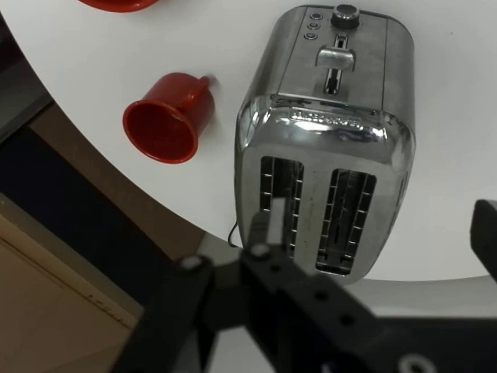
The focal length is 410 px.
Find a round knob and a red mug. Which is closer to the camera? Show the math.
Round knob: pixel (345, 16), depth ≈ 37.0 cm
Red mug: pixel (186, 99), depth ≈ 46.3 cm
Depths: 37.0 < 46.3
Closer: round knob
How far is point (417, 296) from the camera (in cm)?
73.8
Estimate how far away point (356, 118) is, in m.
0.304
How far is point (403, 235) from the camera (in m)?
0.631
